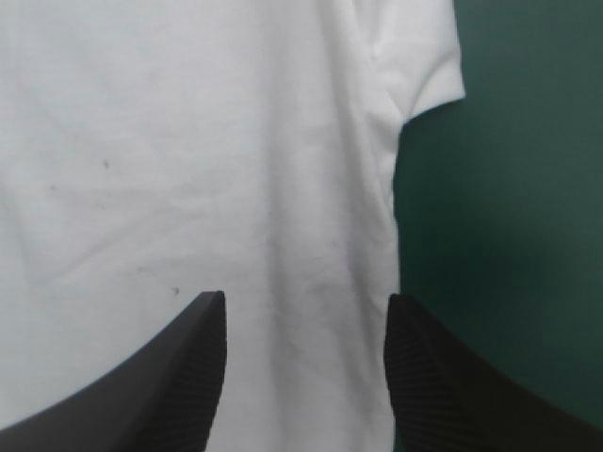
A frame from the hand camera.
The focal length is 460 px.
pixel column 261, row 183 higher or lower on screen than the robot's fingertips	higher
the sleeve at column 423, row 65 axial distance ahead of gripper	43 mm
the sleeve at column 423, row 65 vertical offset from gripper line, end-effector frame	up: 63 mm
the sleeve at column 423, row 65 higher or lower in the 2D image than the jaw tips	higher
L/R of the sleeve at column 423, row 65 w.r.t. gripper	right
